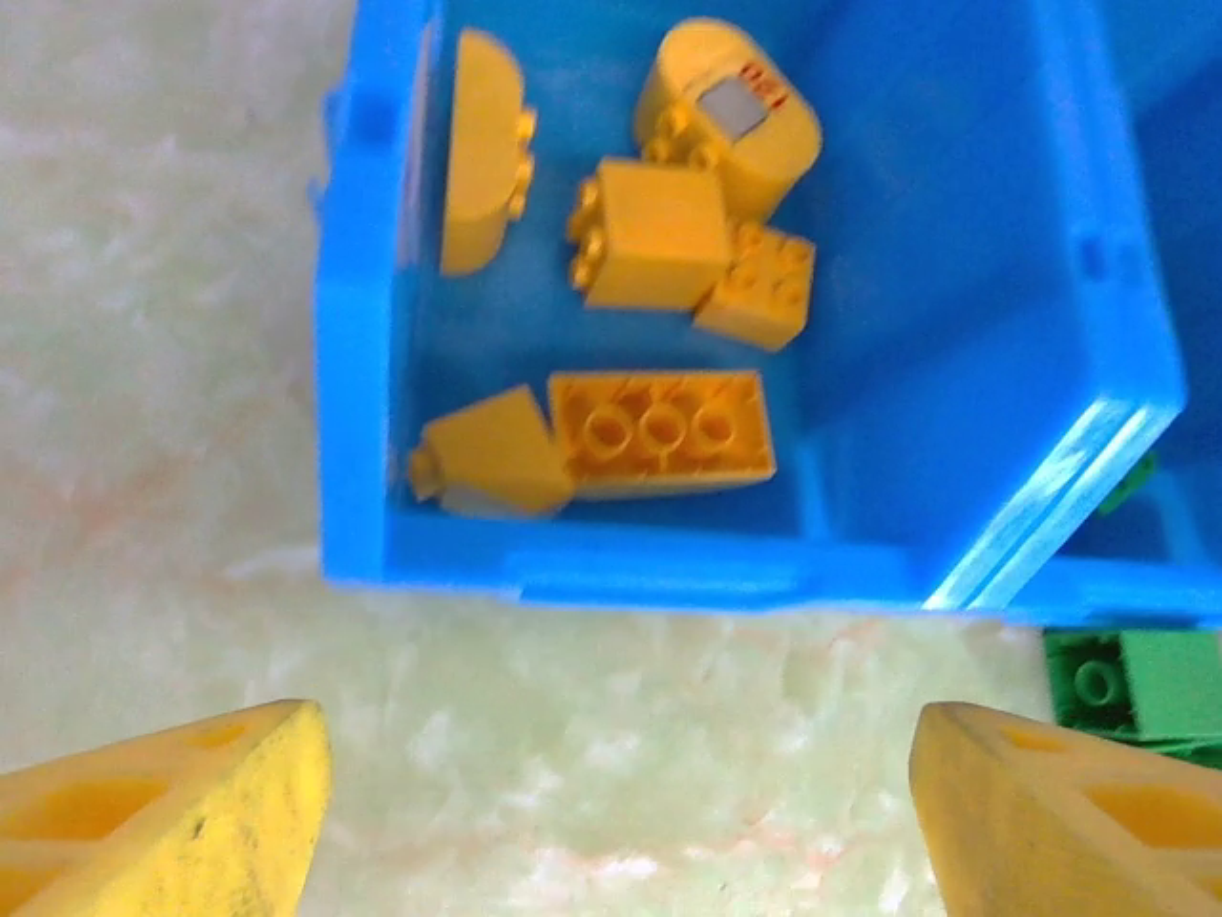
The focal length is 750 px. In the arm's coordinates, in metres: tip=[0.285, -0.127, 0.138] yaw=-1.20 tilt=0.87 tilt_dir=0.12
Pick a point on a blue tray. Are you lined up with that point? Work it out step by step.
Blue tray: pixel (982, 371)
Where the gripper would land if lowered vertically: (496, 701)
Offset right in the picture ~ 0.091 m
Offset up in the picture ~ 0.070 m
Picture right, in the arm's axes = (cos(yaw), sin(yaw)) = (cos(-1.20), sin(-1.20)) = (0.362, -0.932)
Picture up, in the arm's axes = (-sin(yaw), cos(yaw)) = (0.932, 0.362)
Move = offset right * picture right + offset up * picture up = 0.091 * (0.362, -0.932) + 0.070 * (0.932, 0.362) = (0.098, -0.059) m
New position = tip + move = (0.285, -0.127) + (0.098, -0.059) = (0.383, -0.186) m
Length of the move = sqrt(0.098**2 + (-0.059)**2) = 0.114 m
Lined up (within 0.02 m)? 0.114 >= 0.02, so no
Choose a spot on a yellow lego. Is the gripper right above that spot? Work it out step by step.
Yellow lego: pixel (489, 172)
Where the gripper would land if lowered vertically: (496, 701)
Offset right in the picture ~ -0.016 m
Offset up in the picture ~ 0.140 m
Picture right, in the arm's axes = (cos(yaw), sin(yaw)) = (cos(-1.20), sin(-1.20)) = (0.362, -0.932)
Picture up, in the arm's axes = (-sin(yaw), cos(yaw)) = (0.932, 0.362)
Move = offset right * picture right + offset up * picture up = -0.016 * (0.362, -0.932) + 0.140 * (0.932, 0.362) = (0.125, 0.066) m
New position = tip + move = (0.285, -0.127) + (0.125, 0.066) = (0.410, -0.061) m
Length of the move = sqrt(0.125**2 + 0.066**2) = 0.141 m
Lined up (within 0.02 m)? 0.141 >= 0.02, so no
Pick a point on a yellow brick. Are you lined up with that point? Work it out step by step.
Yellow brick: pixel (646, 224)
Where the gripper would land if lowered vertically: (496, 701)
Offset right in the picture ~ 0.030 m
Offset up in the picture ~ 0.132 m
Picture right, in the arm's axes = (cos(yaw), sin(yaw)) = (cos(-1.20), sin(-1.20)) = (0.362, -0.932)
Picture up, in the arm's axes = (-sin(yaw), cos(yaw)) = (0.932, 0.362)
Move = offset right * picture right + offset up * picture up = 0.030 * (0.362, -0.932) + 0.132 * (0.932, 0.362) = (0.134, 0.020) m
New position = tip + move = (0.285, -0.127) + (0.134, 0.020) = (0.419, -0.107) m
Length of the move = sqrt(0.134**2 + 0.020**2) = 0.135 m
Lined up (within 0.02 m)? 0.135 >= 0.02, so no
